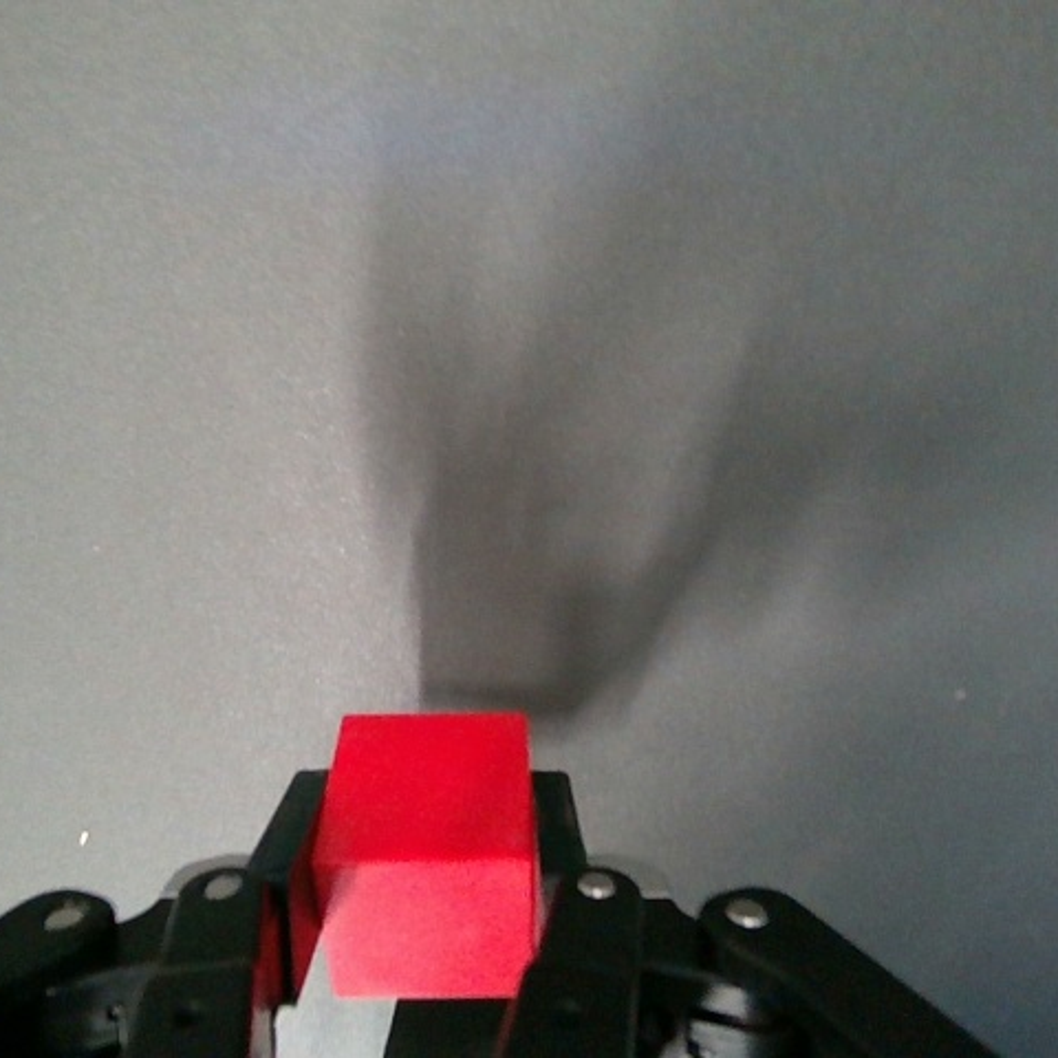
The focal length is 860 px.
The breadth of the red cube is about 1.4 inches.
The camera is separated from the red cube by 5.1 inches.
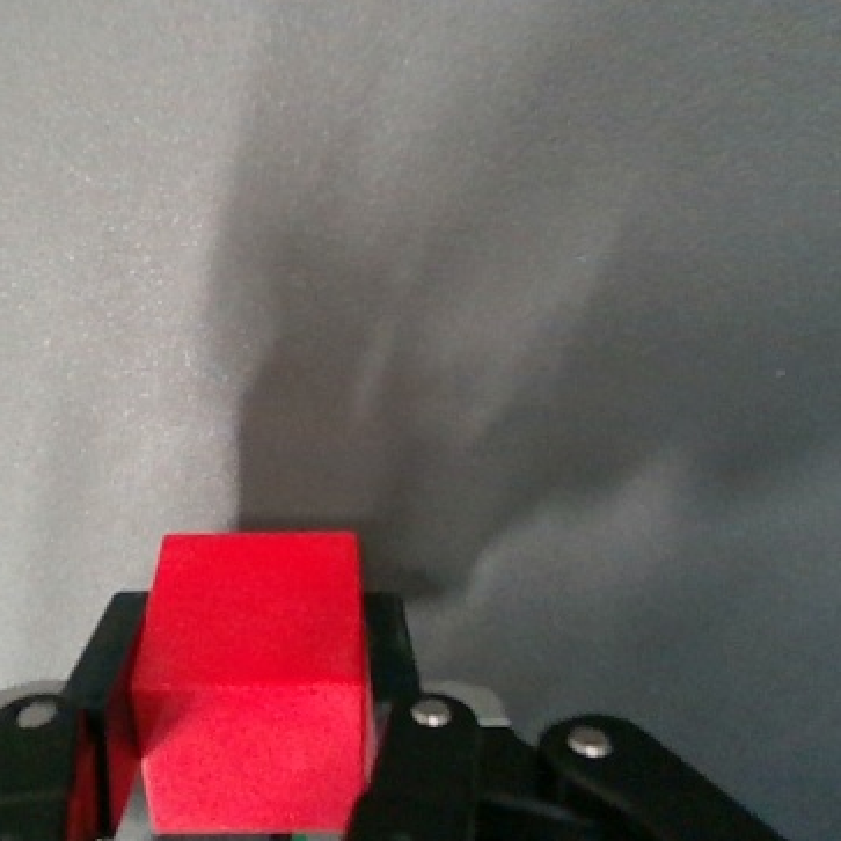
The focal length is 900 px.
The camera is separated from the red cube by 5.1 inches.
